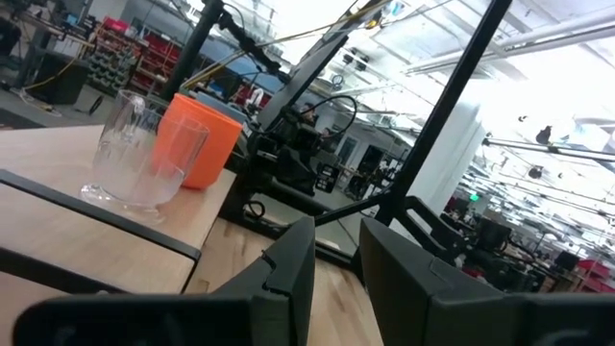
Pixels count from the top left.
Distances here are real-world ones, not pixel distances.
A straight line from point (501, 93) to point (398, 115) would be one hundred thirty-three centimetres long.
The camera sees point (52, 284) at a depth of sixteen centimetres.
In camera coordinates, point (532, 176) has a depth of four hundred twenty-nine centimetres.
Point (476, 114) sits three hundred sixty-four centimetres from the camera.
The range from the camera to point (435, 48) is four hundred nine centimetres.
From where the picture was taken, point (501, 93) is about three hundred eighty-six centimetres away.
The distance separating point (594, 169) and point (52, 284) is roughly five hundred twenty-five centimetres.
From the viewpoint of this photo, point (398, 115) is four hundred sixty-three centimetres away.
